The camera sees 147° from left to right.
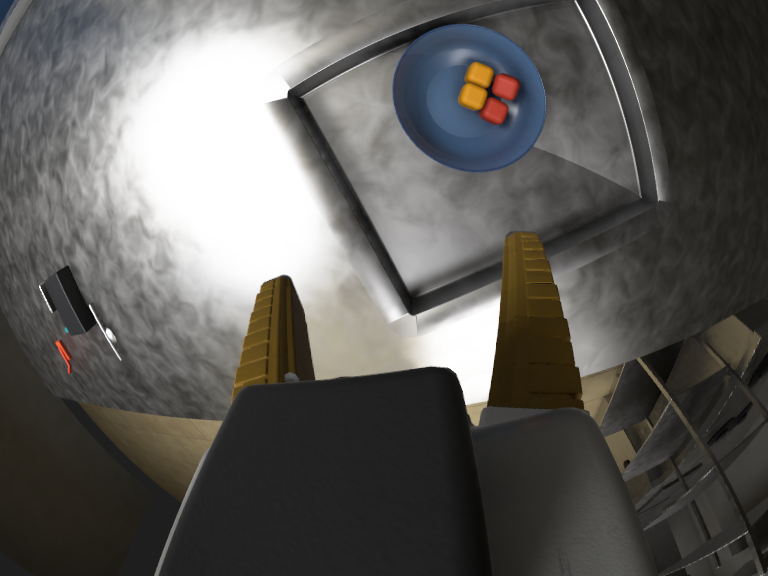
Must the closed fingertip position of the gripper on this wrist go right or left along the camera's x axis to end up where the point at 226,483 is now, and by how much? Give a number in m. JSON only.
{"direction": "left", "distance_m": 0.025}

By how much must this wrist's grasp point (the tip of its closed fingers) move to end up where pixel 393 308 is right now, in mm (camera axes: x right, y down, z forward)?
(5, 36, 242)

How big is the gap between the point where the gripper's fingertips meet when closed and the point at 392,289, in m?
0.23

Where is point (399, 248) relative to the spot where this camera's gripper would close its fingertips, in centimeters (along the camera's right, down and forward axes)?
(1.3, -4.7, 24.8)

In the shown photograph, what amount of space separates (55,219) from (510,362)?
93.1cm

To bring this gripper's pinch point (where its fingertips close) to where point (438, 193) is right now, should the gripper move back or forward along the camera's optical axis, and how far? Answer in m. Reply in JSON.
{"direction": "forward", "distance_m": 0.209}

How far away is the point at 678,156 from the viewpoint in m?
0.31

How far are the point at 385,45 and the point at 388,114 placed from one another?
0.09 meters

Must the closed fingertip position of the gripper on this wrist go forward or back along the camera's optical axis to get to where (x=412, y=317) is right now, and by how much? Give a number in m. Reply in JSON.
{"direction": "forward", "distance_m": 0.247}

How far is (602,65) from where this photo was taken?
0.26 m

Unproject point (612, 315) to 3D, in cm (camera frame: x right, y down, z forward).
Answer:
(44.4, 5.3, 46.1)

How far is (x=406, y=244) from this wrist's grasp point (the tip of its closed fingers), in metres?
0.25

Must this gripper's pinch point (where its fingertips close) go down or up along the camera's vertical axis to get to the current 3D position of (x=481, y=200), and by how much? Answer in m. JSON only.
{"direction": "up", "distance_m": 0.111}

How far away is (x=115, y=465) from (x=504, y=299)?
278.82 inches

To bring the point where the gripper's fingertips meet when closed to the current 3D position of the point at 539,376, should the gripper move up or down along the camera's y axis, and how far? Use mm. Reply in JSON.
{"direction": "down", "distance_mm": 30}

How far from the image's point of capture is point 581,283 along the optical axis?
43.4 cm

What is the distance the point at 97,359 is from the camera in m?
0.61

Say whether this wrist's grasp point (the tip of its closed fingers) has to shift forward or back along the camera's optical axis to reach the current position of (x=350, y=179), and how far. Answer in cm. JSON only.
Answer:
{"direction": "forward", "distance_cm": 20.5}

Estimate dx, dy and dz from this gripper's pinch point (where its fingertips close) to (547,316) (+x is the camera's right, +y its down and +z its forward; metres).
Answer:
(0.042, 0.017, -0.086)

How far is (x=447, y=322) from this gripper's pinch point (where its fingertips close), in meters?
0.27
